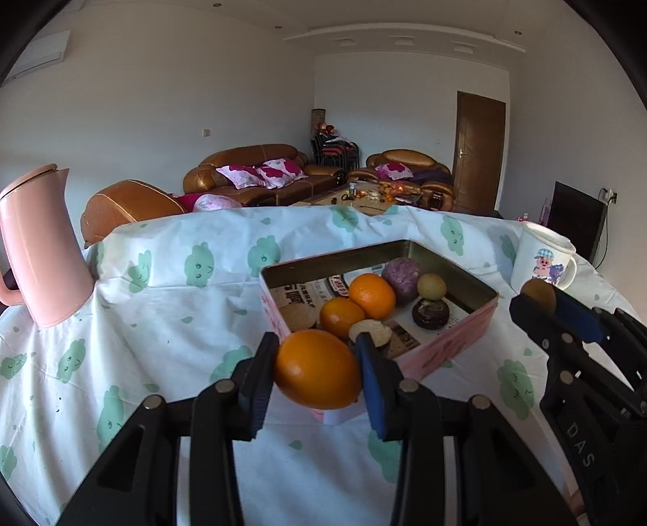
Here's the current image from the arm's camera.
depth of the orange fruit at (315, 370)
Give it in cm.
9.1 centimetres
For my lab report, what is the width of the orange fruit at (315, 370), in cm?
3.5 centimetres
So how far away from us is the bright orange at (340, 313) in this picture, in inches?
8.1 inches
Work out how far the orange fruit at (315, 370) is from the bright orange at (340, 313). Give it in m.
0.117 metres
